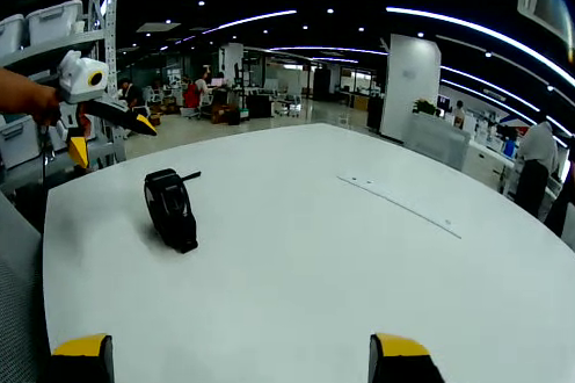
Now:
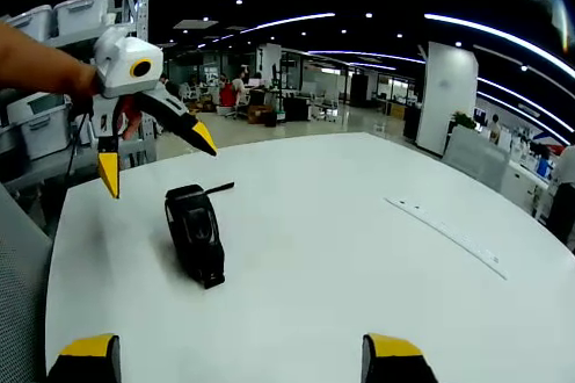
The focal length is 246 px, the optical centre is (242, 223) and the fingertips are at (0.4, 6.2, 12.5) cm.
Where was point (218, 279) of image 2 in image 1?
[192, 243]
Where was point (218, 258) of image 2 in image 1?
[191, 226]
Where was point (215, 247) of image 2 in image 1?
[188, 217]
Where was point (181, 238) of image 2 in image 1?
[159, 213]
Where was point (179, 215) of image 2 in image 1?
[157, 192]
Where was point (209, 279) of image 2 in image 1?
[185, 244]
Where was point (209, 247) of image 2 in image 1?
[183, 218]
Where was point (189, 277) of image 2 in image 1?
[167, 246]
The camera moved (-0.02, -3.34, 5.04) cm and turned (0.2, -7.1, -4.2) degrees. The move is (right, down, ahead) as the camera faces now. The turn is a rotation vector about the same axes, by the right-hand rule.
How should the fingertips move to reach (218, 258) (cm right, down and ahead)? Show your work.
Match in image 1: (191, 226)
Lens distortion: small
Corrected for the turn = (191, 226) rotated by (-0.2, 7.1, 4.2) degrees = (222, 224)
Disparity in y = 224 - 258 = -34 px
Pixels from centre = 224 - 223 = 1 px
Depth = (focal length · move down - pixels from centre · move ahead) / disparity = (246 · (-3.34) - 1 · 5.04) / (-34) = (-821.64 - 5.04) / (-34) = -826.68 / (-34) = 24.3 cm
Right of the camera = (x - centre x) · depth / focal length = (218 - 242) · 24.3 / 246 = -2.4 cm
Down from the camera = (y - centre y) · depth / focal length = (258 - 223) · 24.3 / 246 = 3.5 cm
Offset = (right, down, depth) - fingertips = (-2.4, 3.5, 24.3) - (0.4, 6.2, 12.5) = (-2.8, -2.7, 11.8) cm
Between the fingers? no
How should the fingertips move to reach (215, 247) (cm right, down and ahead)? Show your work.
Match in image 1: (188, 217)
Lens distortion: small
Corrected for the turn = (188, 217) rotated by (-0.2, 7.1, 4.2) degrees = (220, 215)
Disparity in y = 215 - 247 = -32 px
Pixels from centre = 215 - 223 = -8 px
Depth = (focal length · move down - pixels from centre · move ahead) / disparity = (246 · (-3.34) - (-8) · 5.04) / (-32) = (-821.64 - (-40.32)) / (-32) = -781.32 / (-32) = 24.4 cm
Right of the camera = (x - centre x) · depth / focal length = (215 - 242) · 24.4 / 246 = -2.7 cm
Down from the camera = (y - centre y) · depth / focal length = (247 - 223) · 24.4 / 246 = 2.4 cm
Offset = (right, down, depth) - fingertips = (-2.7, 2.4, 24.4) - (0.4, 6.2, 12.5) = (-3.1, -3.8, 11.9) cm
Between the fingers? no
